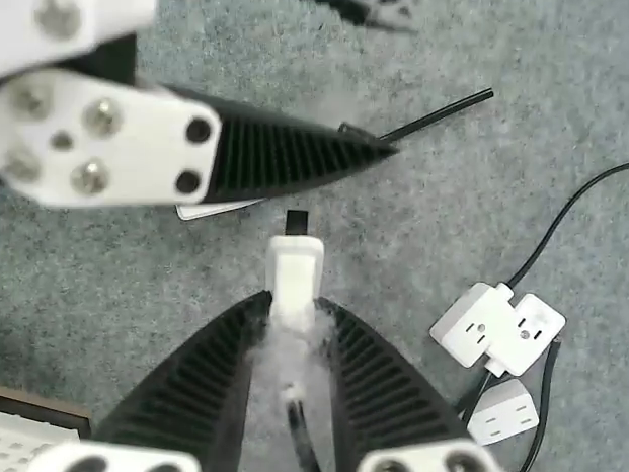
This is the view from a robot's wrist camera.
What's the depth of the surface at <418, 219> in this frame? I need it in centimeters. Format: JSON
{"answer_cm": 28.0}
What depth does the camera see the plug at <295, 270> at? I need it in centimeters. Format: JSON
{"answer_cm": 11.9}
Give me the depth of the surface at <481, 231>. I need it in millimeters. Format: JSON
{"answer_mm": 290}
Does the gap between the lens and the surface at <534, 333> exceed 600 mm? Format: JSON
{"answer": false}
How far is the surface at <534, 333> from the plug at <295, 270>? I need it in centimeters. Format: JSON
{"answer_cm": 22.7}
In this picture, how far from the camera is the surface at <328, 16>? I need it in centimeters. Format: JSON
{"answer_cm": 24.7}
